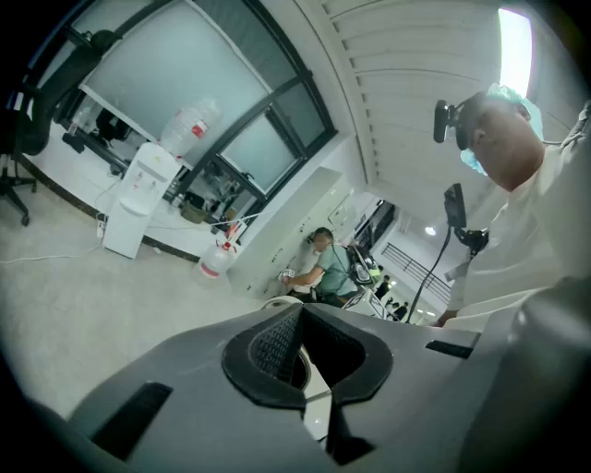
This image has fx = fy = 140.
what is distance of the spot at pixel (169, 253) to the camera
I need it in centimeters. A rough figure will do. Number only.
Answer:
112
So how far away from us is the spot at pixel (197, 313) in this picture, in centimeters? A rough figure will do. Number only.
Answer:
102
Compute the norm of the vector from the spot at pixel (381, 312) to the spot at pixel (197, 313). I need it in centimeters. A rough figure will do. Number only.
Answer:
147
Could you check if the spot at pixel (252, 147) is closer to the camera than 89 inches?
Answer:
yes
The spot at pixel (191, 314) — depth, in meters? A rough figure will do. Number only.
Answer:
0.96
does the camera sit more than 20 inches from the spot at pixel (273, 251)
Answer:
yes
